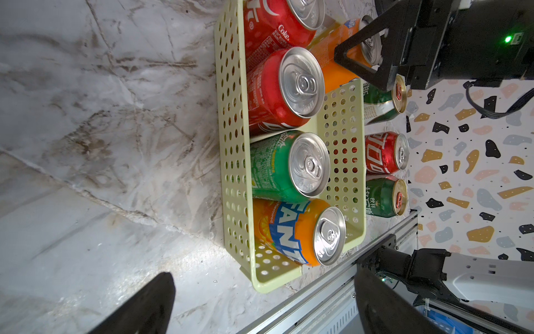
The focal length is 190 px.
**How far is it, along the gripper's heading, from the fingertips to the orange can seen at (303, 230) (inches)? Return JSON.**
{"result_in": 2.8}

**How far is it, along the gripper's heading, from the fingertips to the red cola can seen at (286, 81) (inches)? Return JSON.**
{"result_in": 4.1}

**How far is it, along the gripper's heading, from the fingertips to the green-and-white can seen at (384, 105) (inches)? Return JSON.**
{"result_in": 9.1}

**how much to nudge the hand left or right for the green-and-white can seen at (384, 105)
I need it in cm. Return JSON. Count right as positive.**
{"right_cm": 18.0}

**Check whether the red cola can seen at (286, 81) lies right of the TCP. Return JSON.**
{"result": true}

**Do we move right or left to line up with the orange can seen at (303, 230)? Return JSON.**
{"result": "right"}

